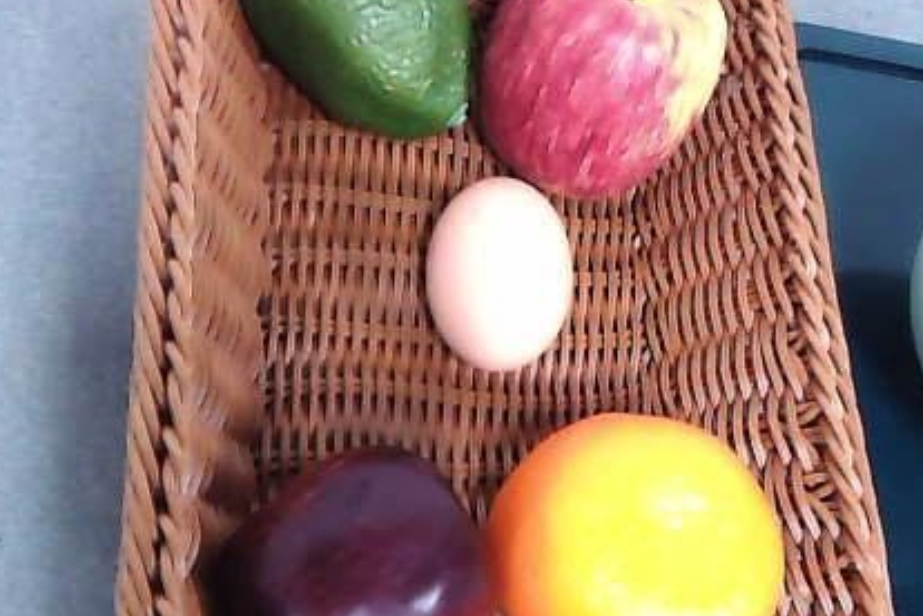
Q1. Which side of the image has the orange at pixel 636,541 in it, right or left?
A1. right

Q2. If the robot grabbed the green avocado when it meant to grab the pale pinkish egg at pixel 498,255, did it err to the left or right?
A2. left

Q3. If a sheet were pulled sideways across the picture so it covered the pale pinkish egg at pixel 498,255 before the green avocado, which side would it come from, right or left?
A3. right

